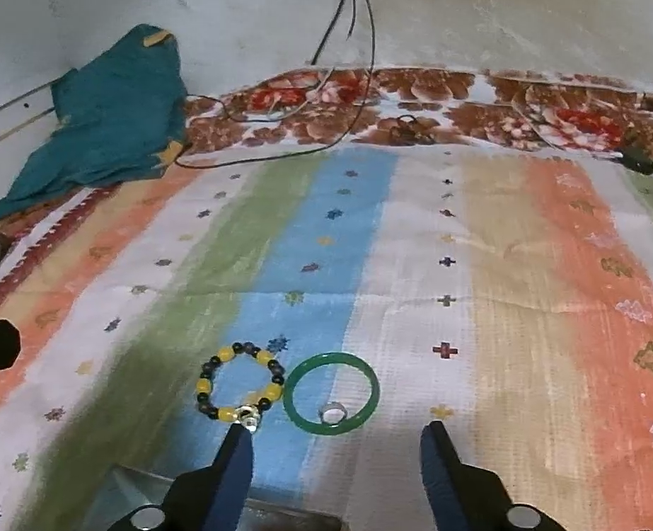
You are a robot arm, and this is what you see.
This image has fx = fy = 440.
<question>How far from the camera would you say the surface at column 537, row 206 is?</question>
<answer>20.4 inches.</answer>
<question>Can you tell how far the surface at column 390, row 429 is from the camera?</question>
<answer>11.1 inches.</answer>
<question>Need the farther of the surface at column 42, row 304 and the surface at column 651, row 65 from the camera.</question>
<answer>The surface at column 651, row 65.</answer>
